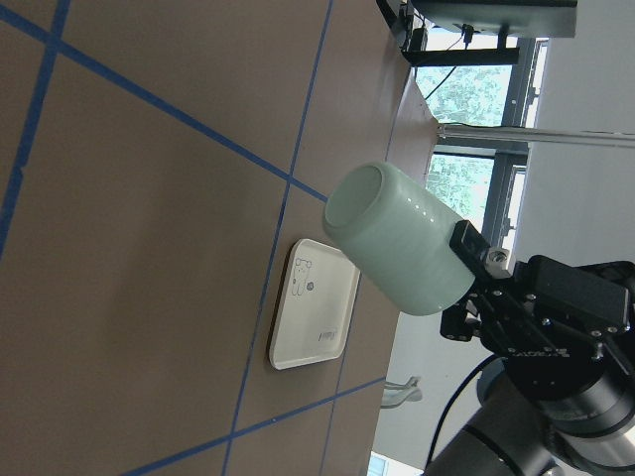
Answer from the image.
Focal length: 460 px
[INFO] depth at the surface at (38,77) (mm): 361
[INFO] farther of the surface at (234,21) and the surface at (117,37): surface at (234,21)
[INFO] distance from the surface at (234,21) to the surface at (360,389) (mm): 942
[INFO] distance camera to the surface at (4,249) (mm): 360
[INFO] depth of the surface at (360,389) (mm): 1196
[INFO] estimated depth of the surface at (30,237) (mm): 377
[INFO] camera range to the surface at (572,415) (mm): 342
